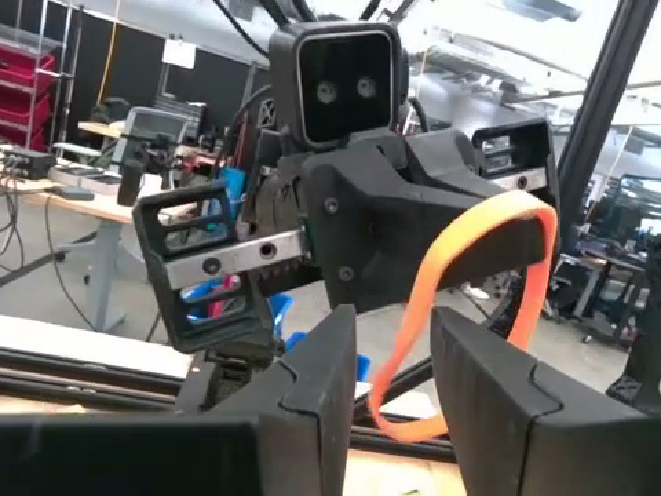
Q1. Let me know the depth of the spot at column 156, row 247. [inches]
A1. Around 6.1 inches.

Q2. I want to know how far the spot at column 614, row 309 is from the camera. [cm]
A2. Around 429.5 centimeters.

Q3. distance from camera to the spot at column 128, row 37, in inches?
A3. Around 161.4 inches.

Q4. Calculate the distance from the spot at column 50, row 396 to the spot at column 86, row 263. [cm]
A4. Around 274.9 centimeters.

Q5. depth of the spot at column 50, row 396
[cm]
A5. Around 56.1 centimeters.

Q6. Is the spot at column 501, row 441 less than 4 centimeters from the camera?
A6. No.

